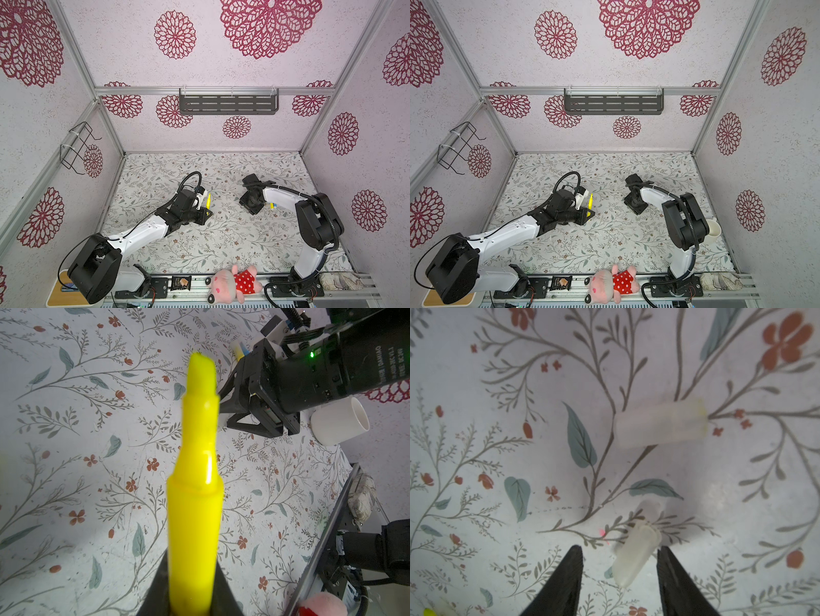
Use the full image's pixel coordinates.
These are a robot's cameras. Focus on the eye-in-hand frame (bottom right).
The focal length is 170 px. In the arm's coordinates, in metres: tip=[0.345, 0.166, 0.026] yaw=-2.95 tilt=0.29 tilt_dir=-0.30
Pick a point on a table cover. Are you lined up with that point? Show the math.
Table cover: pixel (455, 388)
Spot straight below the gripper: (625, 540)
Offset right in the image ~ -0.100 m
Offset up in the image ~ 0.082 m
Image right, in the arm's axes = (cos(yaw), sin(yaw)) = (cos(-2.95), sin(-2.95)) = (-0.982, -0.190)
Image up, in the arm's axes = (-sin(yaw), cos(yaw)) = (0.190, -0.982)
Move = offset right * image right + offset up * image up = -0.100 * (-0.982, -0.190) + 0.082 * (0.190, -0.982) = (0.114, -0.062) m
Target = tip + move = (0.345, 0.166) + (0.114, -0.062) = (0.459, 0.104) m
Distance to move = sqrt(0.114**2 + (-0.062)**2) = 0.130 m
Lined up (within 0.02 m)? 0.130 >= 0.02, so no
